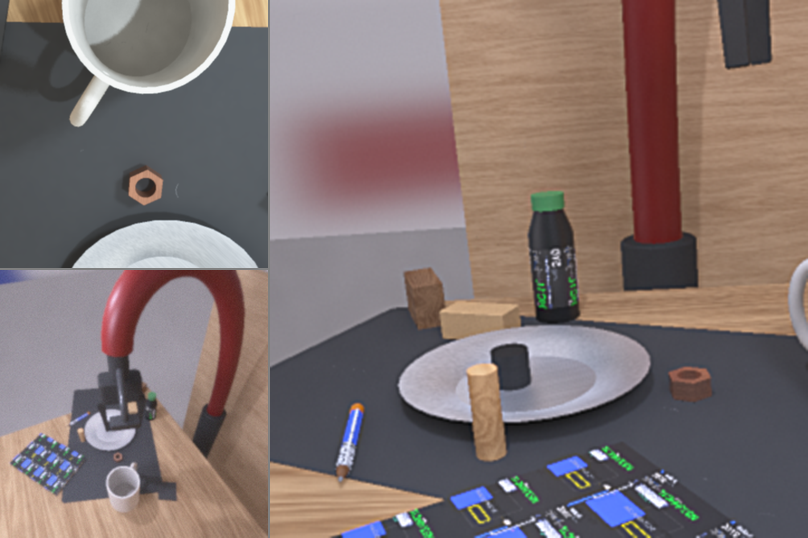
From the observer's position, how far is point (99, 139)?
305 millimetres

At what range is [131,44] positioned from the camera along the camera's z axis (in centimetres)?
28.8

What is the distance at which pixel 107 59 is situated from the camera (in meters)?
0.289

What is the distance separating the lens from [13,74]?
0.958 feet

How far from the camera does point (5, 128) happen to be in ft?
0.985

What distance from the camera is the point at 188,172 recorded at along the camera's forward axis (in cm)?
31.4

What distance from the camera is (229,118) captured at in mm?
307

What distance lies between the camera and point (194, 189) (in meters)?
0.317
